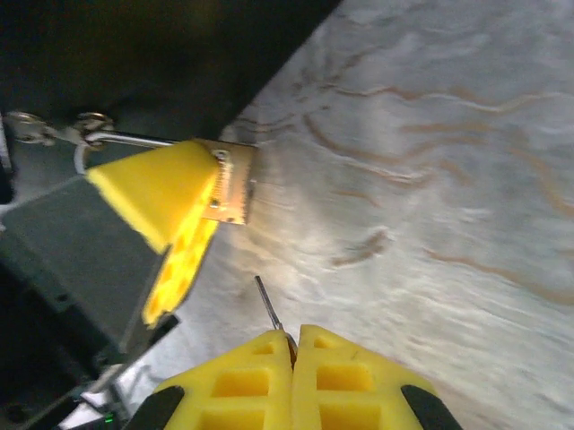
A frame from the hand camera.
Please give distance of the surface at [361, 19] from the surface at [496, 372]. 3.7 inches.
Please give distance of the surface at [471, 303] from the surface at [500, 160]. 1.2 inches.
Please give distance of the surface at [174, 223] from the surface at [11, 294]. 2.4 inches.
